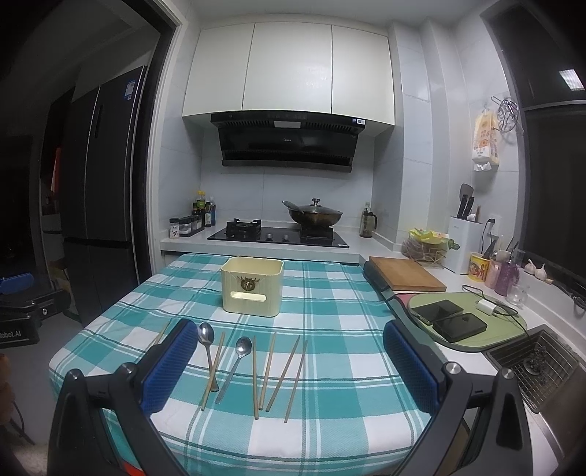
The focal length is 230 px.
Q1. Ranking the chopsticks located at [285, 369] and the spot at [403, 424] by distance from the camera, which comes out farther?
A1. The chopsticks located at [285, 369]

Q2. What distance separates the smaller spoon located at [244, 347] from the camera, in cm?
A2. Approx. 44.3 centimetres

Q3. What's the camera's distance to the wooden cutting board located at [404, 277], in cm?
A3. Approx. 70.3 centimetres

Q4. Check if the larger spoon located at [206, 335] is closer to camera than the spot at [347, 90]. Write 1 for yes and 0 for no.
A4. 1

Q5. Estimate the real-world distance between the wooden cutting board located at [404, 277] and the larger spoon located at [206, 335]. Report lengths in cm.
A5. Approx. 64.4 centimetres

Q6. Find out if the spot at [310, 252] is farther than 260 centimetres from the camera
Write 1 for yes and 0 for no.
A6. 0

